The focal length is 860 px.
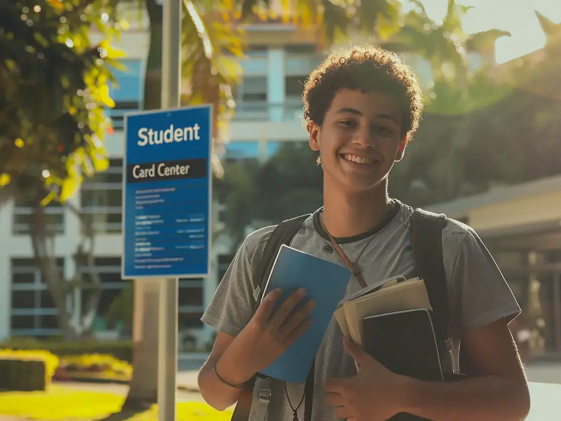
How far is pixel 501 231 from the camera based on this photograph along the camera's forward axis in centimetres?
2585

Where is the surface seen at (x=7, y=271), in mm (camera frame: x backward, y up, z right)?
(-38826, -2748, -12382)

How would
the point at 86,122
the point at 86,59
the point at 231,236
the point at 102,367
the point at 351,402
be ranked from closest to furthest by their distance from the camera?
1. the point at 351,402
2. the point at 86,59
3. the point at 86,122
4. the point at 102,367
5. the point at 231,236

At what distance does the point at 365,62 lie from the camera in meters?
2.16

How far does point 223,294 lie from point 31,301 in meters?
37.8

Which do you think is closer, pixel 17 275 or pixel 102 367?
pixel 102 367

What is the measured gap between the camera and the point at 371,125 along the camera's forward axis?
6.92 ft

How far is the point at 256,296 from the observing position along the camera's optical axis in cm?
223

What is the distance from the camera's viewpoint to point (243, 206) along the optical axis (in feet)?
111

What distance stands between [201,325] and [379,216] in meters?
33.4

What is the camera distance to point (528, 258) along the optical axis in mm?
27723

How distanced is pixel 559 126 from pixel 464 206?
6.89m

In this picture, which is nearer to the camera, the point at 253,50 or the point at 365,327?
the point at 365,327

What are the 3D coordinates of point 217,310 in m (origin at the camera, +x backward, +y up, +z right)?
(-2.31, -0.27, -0.17)

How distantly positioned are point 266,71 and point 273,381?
124ft

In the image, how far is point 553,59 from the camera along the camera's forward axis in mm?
31603

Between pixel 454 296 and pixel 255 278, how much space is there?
0.53m

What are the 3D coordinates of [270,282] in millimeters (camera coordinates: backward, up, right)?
(-1976, -165, -22)

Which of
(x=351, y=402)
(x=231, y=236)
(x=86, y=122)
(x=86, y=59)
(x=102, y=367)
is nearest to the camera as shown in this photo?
(x=351, y=402)

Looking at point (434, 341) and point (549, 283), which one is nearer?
point (434, 341)

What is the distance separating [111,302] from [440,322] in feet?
119

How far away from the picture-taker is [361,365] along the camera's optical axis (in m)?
1.88

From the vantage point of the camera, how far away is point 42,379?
1723cm
